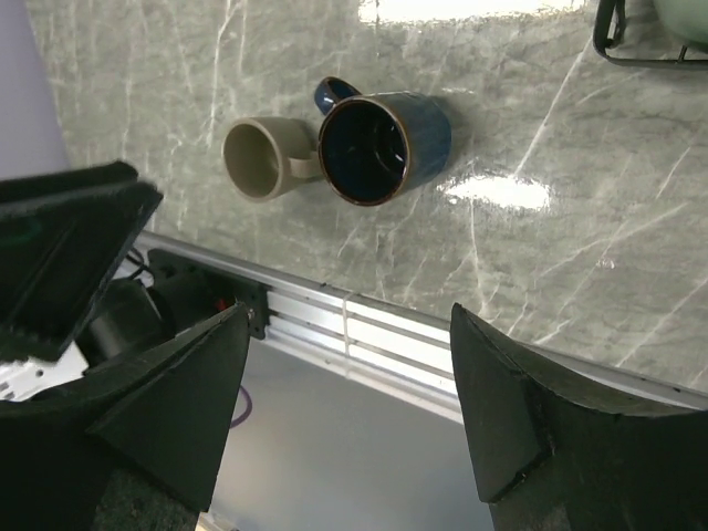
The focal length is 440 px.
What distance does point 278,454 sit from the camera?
568 mm

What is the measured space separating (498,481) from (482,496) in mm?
17

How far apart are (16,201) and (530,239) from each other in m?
0.283

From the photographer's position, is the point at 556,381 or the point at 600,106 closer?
the point at 556,381

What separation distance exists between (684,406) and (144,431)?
33.0 centimetres

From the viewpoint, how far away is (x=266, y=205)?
42.5 cm

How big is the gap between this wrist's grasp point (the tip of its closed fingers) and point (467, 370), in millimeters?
45

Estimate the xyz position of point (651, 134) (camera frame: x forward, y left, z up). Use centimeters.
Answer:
(24.1, -16.2, 7.2)

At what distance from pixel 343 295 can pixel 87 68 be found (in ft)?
1.357

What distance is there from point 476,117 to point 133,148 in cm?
41.6

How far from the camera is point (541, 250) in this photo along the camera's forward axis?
29.7 centimetres

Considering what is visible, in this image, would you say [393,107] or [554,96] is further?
[554,96]

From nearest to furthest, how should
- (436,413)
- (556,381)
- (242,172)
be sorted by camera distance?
1. (556,381)
2. (242,172)
3. (436,413)

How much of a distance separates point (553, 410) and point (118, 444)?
72 millimetres

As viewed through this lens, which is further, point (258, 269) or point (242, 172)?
point (258, 269)

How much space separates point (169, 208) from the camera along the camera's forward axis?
20.32 inches

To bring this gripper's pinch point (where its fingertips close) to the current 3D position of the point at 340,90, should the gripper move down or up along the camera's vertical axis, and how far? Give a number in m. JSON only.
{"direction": "up", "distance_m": 0.126}

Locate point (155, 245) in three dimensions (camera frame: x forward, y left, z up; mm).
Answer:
(548, 263, 23)

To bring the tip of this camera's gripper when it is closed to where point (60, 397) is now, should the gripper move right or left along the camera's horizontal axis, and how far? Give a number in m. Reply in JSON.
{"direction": "left", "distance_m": 0.046}

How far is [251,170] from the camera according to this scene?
37.4cm

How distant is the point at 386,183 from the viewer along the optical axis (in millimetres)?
290

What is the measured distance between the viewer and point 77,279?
0.627ft

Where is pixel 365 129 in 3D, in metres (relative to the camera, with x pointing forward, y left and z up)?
(0.283, -0.002, 0.087)

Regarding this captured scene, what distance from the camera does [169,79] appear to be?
0.437m

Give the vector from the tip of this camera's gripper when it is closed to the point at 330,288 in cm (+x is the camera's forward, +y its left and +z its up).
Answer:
(27.1, 2.6, -0.6)

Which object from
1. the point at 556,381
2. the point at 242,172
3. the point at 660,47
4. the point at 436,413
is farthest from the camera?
the point at 436,413

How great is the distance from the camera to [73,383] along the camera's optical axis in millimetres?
86
